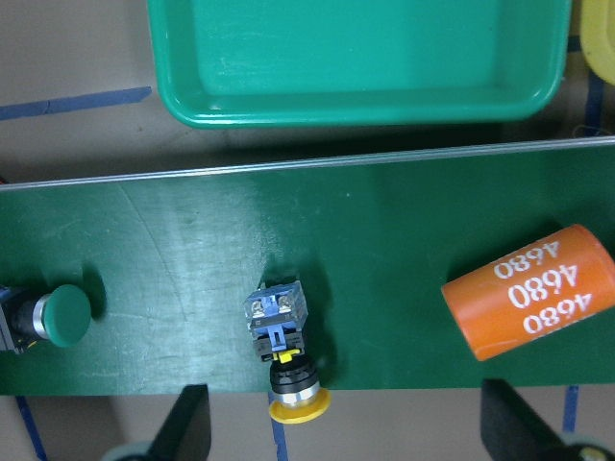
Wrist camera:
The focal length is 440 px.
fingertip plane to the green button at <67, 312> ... 11.6 cm
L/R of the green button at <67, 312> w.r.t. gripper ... left
